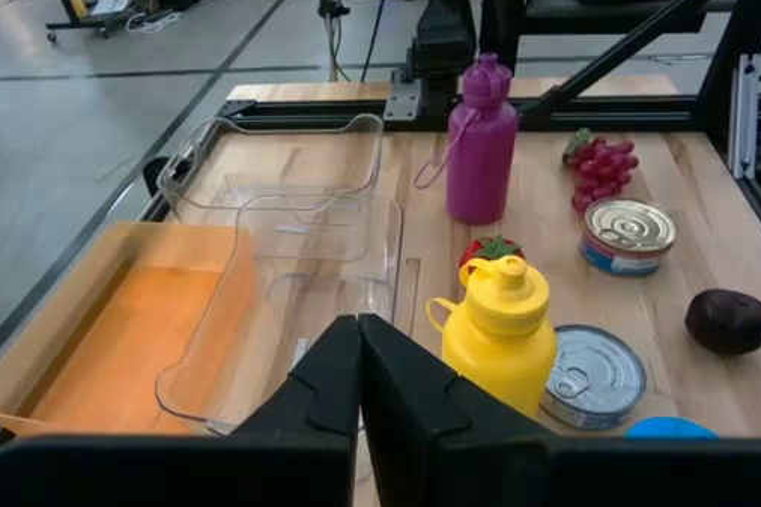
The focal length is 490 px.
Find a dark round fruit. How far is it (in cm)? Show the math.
Position in the image: (728, 318)
Edge pixels: (720, 354), (735, 293)
Apparent size = √((735 − 720)² + (354 − 293)²) = 63 px
Real size ≈ 5.4 cm
Depth = focal length × real size ÷ apparent size = 490 × 5.4 ÷ 63 = 42.0 cm
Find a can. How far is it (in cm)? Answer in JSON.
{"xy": [629, 236], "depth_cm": 49.0}
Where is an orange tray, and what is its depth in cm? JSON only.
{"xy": [71, 382], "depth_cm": 49.9}
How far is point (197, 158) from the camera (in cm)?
76.9
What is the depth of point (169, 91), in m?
3.191
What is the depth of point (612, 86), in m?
0.761
